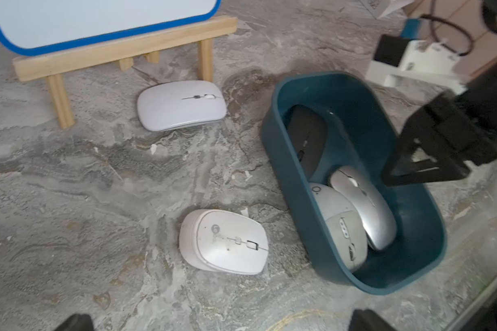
Relative to the gripper's current aim, how far over and up or down is the easel? (in inches)
left 3.6; up 2.5
Give the straight-line distance between the white mouse and the tool tip. (in inches) Digits only.
7.1
How far in front of the end effector tip, along its axis, is the easel? (in inches) Digits only.
8.4
